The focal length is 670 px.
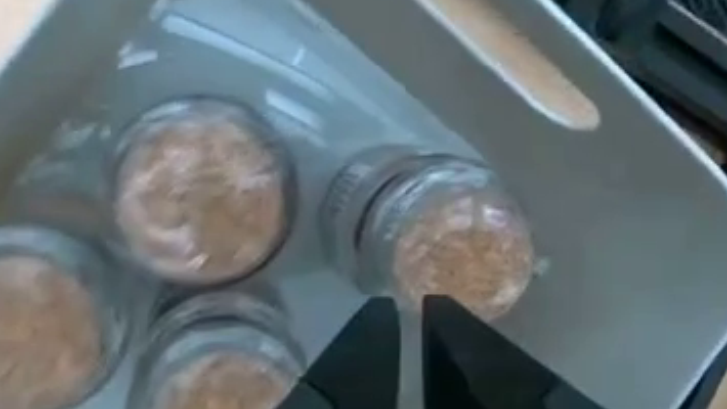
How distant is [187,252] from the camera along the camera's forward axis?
4.73 inches

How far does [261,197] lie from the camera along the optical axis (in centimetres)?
12.3

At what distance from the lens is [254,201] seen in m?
0.12

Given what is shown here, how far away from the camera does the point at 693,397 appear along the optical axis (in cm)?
20.6

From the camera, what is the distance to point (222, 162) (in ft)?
0.40

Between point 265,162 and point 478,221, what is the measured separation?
45 millimetres

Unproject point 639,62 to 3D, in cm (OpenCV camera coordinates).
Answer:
(7.5, -3.9, 18.3)

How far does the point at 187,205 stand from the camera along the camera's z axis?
0.12 metres

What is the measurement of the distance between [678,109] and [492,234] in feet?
0.32

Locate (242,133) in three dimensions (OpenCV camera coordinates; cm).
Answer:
(-2.2, -1.3, 12.2)

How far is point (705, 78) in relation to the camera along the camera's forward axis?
191 mm

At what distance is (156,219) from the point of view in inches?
4.66

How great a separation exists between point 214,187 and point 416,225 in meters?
0.04

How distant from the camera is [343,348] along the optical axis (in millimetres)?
83

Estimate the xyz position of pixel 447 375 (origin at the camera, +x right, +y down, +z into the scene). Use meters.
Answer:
(0.010, 0.021, 0.082)
